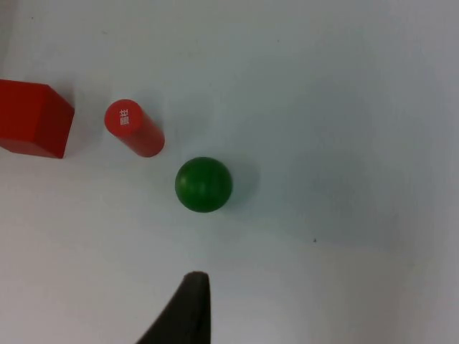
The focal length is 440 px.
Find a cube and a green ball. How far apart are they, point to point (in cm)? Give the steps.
Cube: pixel (32, 118), depth ≈ 33.7 cm
Green ball: pixel (204, 183), depth ≈ 32.1 cm
Offset in the image plane ≈ 14.1 cm
Depth offset = 33.7 − 32.1 = 1.6 cm
Total distance = √(offset in the image plane² + depth offset²) = √(14.1² + 1.6²) = 14.2 cm
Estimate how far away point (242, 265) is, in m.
0.342
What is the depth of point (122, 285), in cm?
34.8
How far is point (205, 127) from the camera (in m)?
0.373
